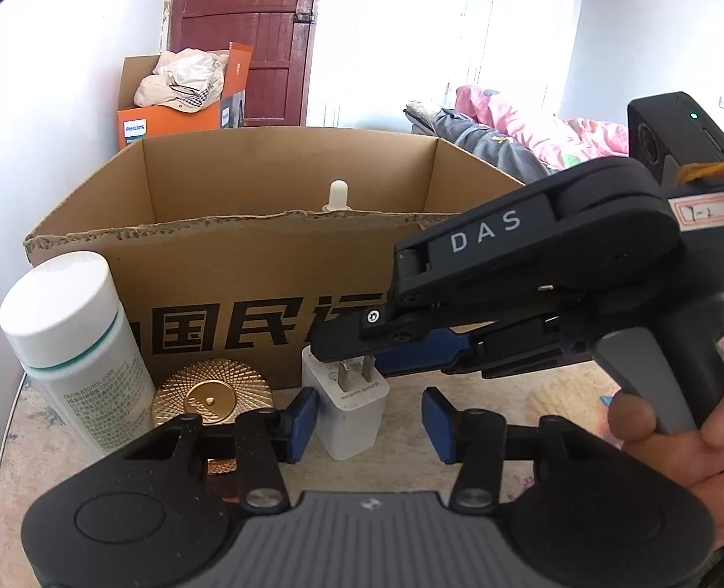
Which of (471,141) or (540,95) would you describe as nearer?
(471,141)

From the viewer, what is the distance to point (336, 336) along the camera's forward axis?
0.15 meters

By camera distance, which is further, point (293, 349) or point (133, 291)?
point (293, 349)

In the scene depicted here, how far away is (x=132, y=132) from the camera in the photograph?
102.9cm

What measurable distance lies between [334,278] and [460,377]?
12.4cm

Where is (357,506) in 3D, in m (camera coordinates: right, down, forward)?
(-0.001, 0.039, 0.058)

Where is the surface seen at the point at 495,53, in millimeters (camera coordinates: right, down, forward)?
(843, -1561, 1782)

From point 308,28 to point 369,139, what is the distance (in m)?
1.81

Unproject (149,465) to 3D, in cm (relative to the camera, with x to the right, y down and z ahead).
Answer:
(-4.7, 3.7, 6.1)

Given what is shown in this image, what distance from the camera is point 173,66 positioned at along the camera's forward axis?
1062 millimetres

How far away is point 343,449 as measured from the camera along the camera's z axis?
0.17 metres

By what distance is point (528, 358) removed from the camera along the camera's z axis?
0.16 meters

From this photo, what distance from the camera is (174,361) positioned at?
0.17 meters

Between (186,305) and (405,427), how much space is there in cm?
13.7

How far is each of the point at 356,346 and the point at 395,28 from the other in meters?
2.16

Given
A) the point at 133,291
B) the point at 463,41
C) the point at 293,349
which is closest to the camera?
the point at 133,291

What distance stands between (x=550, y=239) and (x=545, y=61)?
2.69 metres

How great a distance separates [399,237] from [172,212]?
0.895 feet

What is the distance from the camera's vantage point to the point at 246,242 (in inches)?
5.55

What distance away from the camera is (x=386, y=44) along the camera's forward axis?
1681 mm

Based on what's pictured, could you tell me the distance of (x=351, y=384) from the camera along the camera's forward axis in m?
0.16

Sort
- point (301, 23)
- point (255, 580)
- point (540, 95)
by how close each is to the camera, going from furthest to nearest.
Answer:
point (540, 95) → point (301, 23) → point (255, 580)

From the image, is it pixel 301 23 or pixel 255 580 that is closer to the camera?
pixel 255 580
